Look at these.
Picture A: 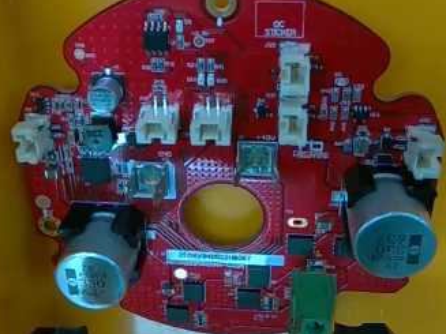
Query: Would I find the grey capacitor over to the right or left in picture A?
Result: right
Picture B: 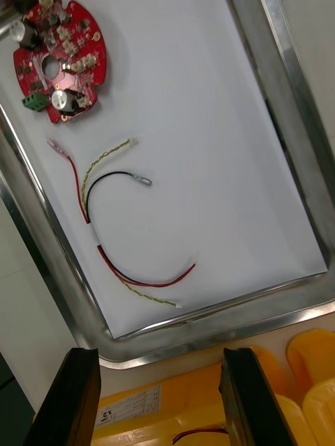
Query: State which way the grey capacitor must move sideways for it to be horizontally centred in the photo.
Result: right
